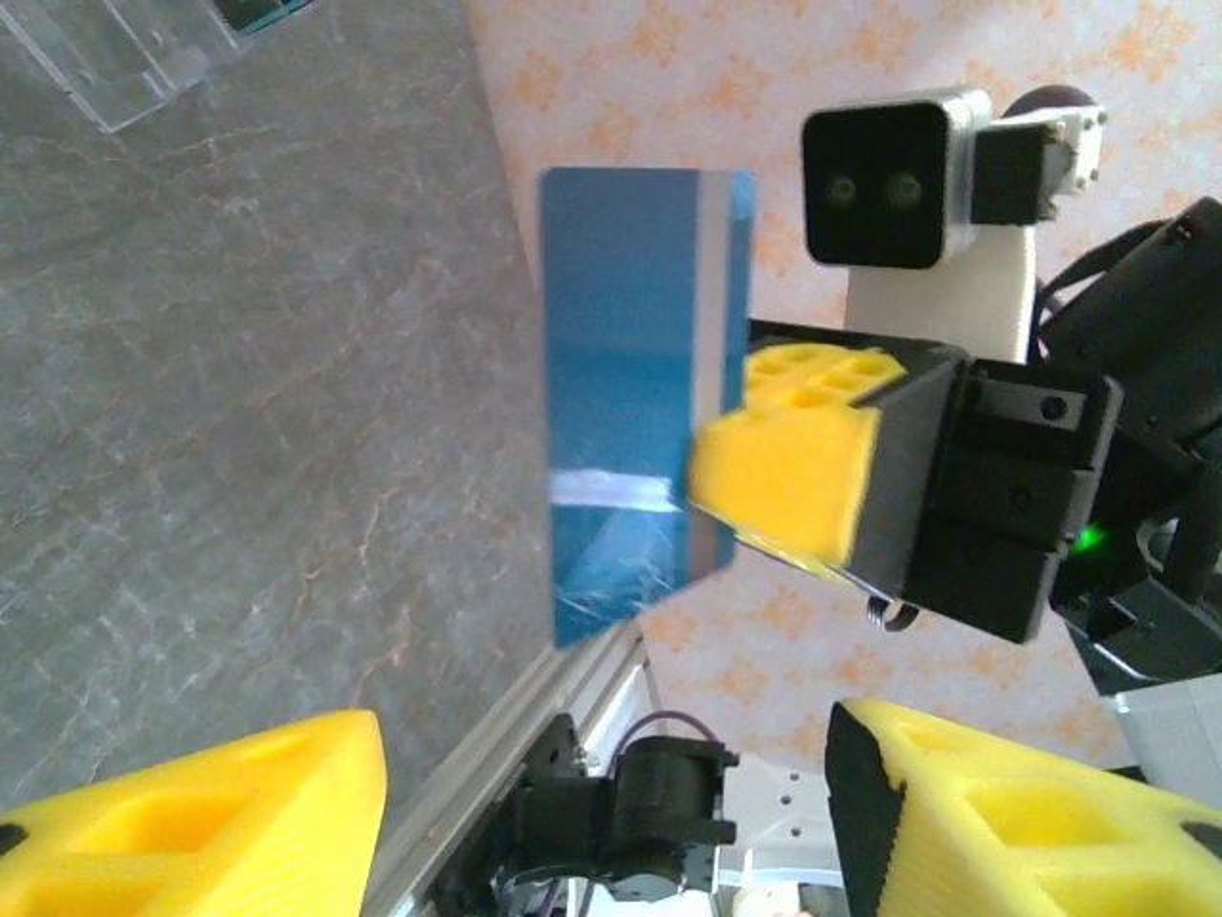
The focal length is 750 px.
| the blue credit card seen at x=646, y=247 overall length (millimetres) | 80 |
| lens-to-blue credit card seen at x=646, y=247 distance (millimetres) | 133 |
